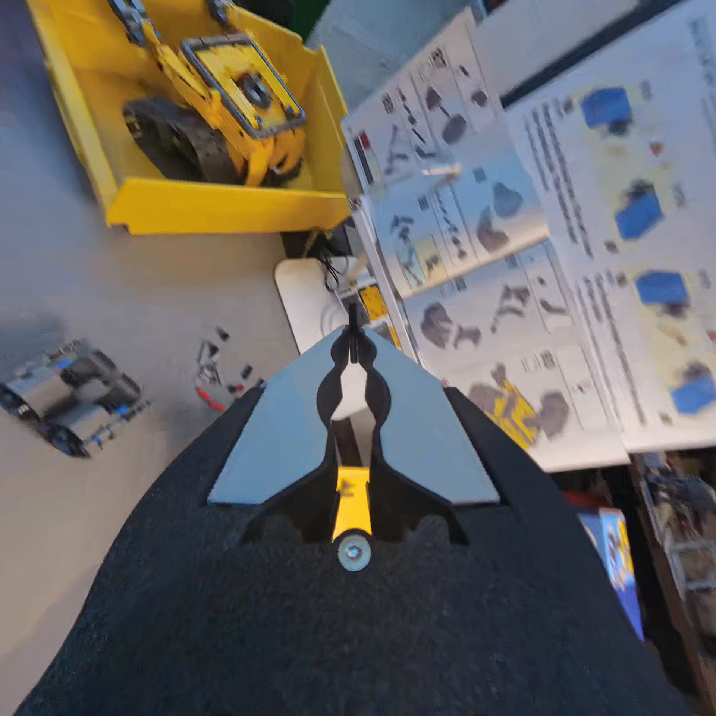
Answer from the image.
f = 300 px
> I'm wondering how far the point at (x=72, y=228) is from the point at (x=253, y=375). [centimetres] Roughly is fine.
22 centimetres
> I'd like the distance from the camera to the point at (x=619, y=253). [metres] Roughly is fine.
0.22 metres
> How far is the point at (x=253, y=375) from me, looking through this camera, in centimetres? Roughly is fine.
36 centimetres
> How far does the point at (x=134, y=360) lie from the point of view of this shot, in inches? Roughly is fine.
12 inches
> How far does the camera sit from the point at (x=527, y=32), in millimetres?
224 millimetres
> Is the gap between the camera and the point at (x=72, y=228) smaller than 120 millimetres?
No
